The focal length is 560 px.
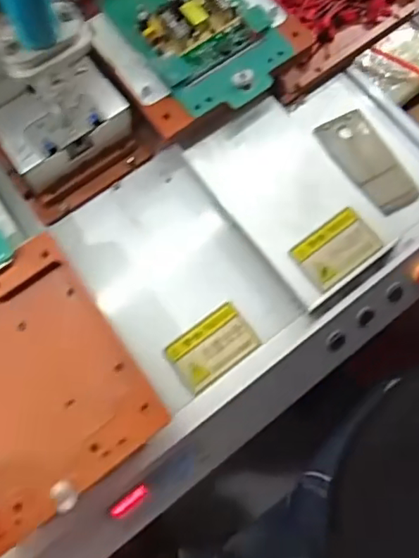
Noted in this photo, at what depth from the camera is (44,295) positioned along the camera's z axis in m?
0.508

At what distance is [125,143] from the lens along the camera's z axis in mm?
570

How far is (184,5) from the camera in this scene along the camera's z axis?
541 millimetres

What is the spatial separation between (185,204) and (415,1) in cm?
36.1

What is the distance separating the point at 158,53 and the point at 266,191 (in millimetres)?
183

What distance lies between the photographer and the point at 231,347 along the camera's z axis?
56.0cm

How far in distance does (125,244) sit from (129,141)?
107mm

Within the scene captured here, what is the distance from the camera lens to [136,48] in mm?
553

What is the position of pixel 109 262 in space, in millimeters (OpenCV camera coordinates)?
(-102, -18, 577)

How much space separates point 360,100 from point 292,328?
266 mm

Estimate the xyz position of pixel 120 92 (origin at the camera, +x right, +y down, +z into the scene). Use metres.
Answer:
(-0.088, -0.183, 0.530)

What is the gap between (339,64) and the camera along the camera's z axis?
1.997 feet

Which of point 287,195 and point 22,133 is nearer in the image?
point 22,133

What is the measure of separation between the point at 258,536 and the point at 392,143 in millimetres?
460

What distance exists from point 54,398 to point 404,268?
1.175 feet

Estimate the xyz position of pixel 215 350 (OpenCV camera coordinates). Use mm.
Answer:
(5, 65, 560)

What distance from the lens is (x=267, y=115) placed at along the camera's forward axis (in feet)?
1.947

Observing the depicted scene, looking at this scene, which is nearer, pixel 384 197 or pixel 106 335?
pixel 106 335

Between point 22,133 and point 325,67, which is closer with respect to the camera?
point 22,133

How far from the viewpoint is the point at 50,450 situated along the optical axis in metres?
0.485

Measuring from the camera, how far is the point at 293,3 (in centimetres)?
59.7
